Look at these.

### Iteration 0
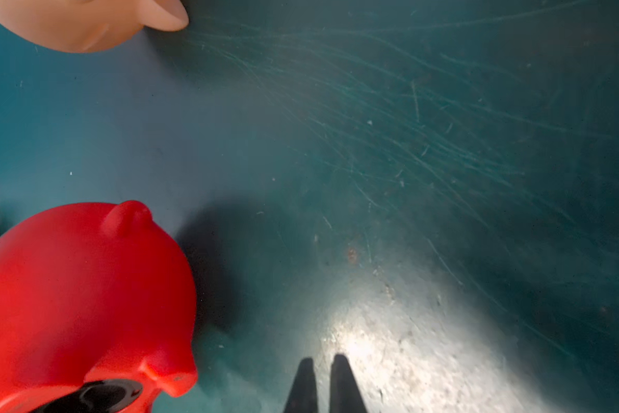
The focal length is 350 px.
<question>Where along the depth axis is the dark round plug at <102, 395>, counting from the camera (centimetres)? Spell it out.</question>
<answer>Seventeen centimetres</answer>
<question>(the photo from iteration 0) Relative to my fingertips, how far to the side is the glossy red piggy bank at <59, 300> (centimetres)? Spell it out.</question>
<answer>Left: eleven centimetres</answer>

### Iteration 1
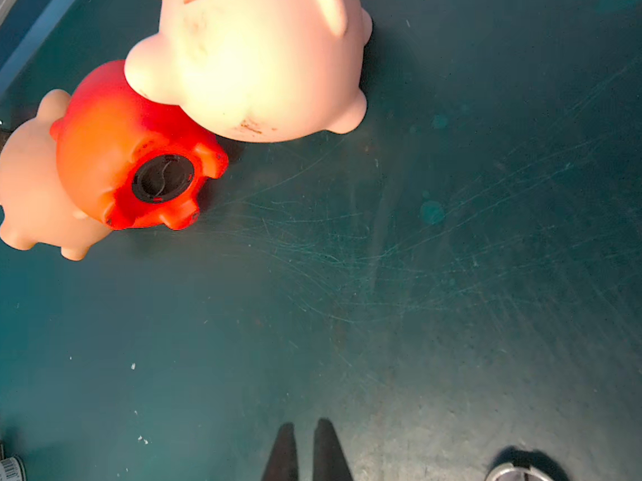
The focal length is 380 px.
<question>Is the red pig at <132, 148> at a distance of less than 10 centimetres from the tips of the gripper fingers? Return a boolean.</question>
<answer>False</answer>
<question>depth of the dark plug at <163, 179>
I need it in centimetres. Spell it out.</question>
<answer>Twenty-nine centimetres</answer>
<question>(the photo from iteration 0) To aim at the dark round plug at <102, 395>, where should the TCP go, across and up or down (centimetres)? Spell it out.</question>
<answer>Left: ten centimetres, down: seven centimetres</answer>

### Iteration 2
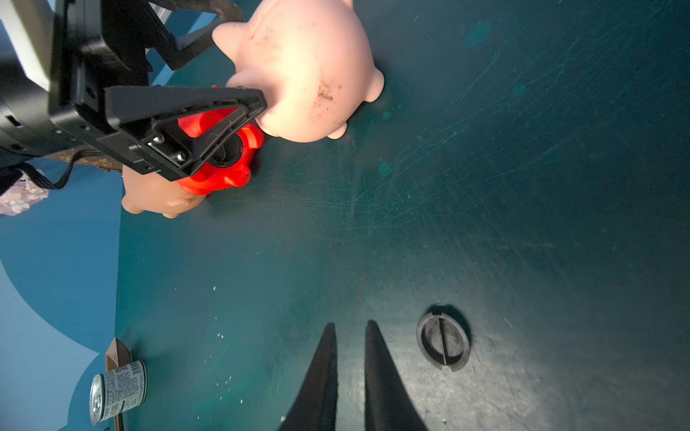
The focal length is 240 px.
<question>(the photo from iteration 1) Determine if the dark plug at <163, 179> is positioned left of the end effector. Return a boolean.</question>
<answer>True</answer>

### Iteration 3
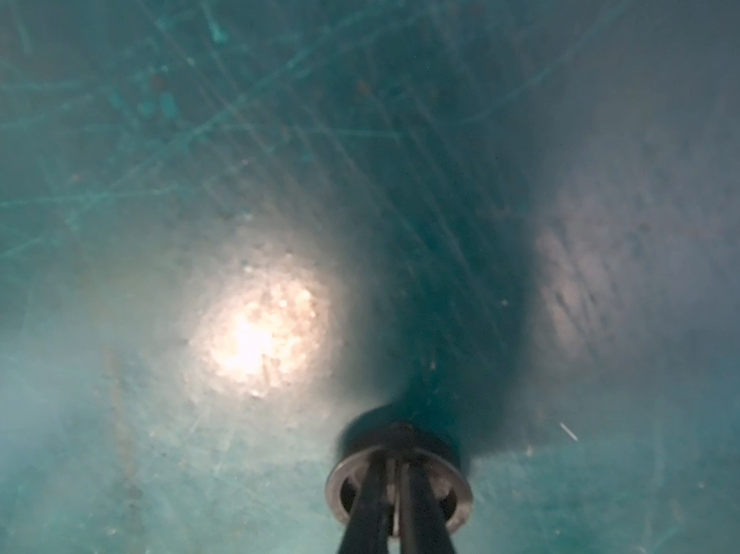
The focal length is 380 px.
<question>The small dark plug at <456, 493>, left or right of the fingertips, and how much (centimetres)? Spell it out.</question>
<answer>Right: two centimetres</answer>
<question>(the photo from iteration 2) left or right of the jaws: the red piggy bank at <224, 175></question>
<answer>Left</answer>
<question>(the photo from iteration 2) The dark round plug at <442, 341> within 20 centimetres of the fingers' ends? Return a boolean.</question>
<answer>True</answer>
